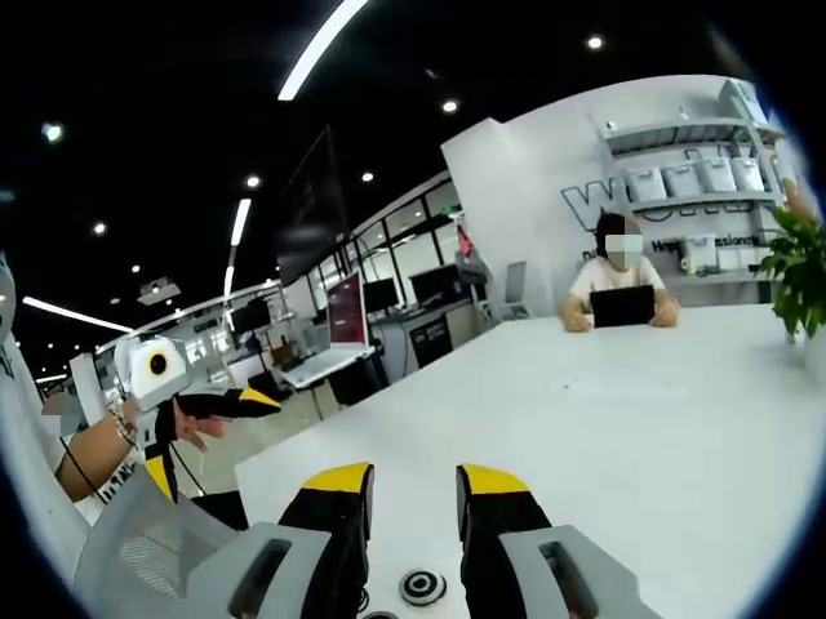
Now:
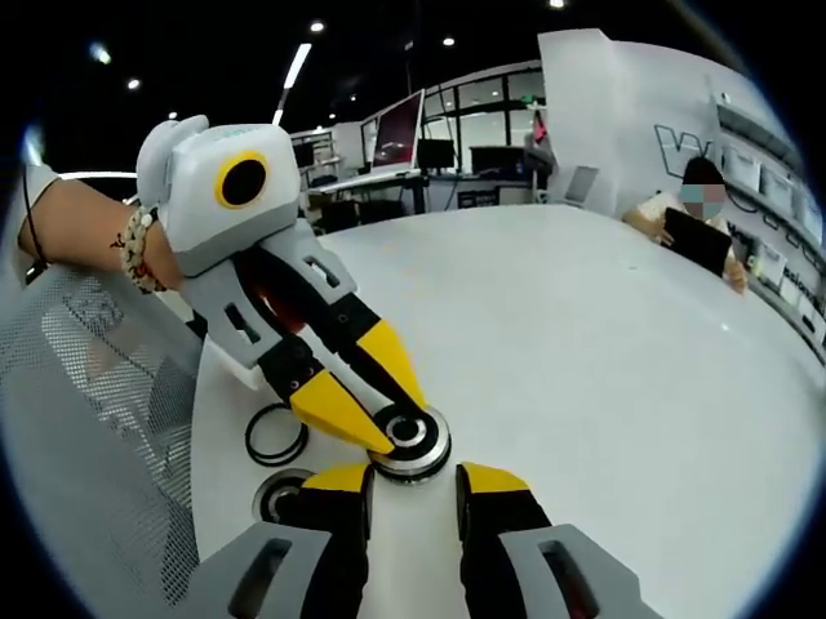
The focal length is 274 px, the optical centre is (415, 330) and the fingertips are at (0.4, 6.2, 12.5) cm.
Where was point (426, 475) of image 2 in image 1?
[434, 601]
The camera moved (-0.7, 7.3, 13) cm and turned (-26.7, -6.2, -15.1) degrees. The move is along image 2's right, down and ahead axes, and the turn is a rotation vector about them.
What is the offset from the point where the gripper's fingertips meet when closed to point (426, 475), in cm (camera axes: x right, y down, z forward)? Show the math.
In image 1: (434, 601)
Lens distortion: too large to triangulate
Depth ≈ 11.7 cm
Right of the camera ≈ 0.5 cm
Down from the camera ≈ 6.9 cm
Offset = (right, down, depth) − fingertips = (0.5, 6.9, 11.7) − (0.4, 6.2, 12.5) = (0.1, 0.7, -0.8) cm
Between the fingers? yes
